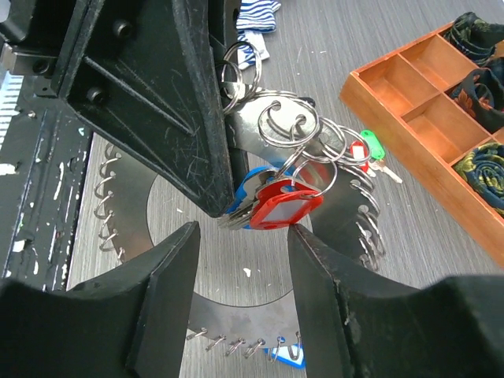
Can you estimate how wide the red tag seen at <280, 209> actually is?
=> Just about 2.8 cm.
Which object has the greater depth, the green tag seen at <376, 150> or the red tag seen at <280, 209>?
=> My answer is the green tag.
